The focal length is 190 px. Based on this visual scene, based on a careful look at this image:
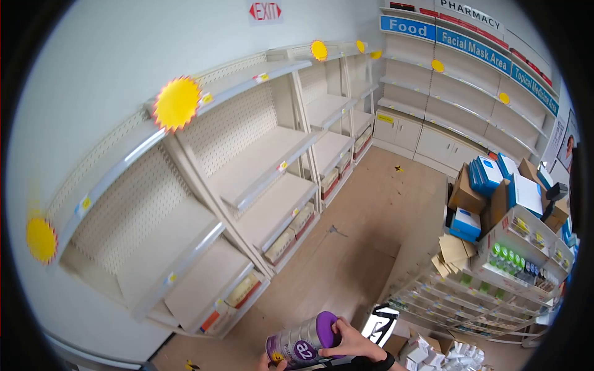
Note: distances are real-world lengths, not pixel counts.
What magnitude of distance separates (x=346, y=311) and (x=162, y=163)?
147.4 cm

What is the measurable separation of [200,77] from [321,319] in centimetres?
93.9

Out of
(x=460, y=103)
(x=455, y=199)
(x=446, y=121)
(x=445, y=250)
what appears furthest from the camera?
(x=446, y=121)

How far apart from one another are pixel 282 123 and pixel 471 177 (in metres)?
1.133

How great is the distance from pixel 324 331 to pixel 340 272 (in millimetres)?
1158

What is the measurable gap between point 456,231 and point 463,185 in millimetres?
222

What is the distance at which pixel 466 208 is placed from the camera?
59.0 cm

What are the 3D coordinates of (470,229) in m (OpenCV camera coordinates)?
(0.647, 0.146, 0.462)

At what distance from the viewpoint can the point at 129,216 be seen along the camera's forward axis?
57.4 cm

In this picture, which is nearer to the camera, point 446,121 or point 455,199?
point 455,199

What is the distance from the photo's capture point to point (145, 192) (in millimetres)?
619

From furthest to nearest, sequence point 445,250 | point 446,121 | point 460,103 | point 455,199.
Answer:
point 446,121 → point 460,103 → point 455,199 → point 445,250

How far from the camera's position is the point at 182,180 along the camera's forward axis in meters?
0.774

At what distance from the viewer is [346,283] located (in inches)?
52.39

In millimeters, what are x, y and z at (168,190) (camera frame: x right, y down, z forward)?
(-569, 1, 722)

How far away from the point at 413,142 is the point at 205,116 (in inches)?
97.14

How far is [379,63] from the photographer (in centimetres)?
174.3

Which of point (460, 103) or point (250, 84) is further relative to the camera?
point (460, 103)

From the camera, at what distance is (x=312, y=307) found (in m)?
1.224

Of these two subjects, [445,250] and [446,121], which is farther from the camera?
[446,121]

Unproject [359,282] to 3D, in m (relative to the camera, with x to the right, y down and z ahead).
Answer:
(0.506, 0.728, 1.316)

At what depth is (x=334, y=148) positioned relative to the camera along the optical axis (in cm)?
173.5

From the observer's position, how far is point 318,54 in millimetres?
780
